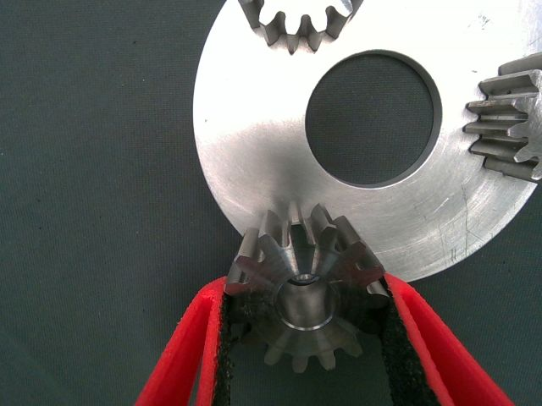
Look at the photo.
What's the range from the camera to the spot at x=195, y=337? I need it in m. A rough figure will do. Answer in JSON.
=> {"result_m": 0.08}
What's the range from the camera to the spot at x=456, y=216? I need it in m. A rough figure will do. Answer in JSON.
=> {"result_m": 0.13}
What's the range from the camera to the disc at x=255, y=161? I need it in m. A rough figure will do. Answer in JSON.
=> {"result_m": 0.13}
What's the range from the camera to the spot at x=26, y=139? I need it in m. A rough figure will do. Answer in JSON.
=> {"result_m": 0.14}
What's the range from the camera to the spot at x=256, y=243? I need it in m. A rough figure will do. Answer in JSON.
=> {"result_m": 0.09}
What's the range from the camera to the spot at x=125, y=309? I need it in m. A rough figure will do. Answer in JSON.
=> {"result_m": 0.16}
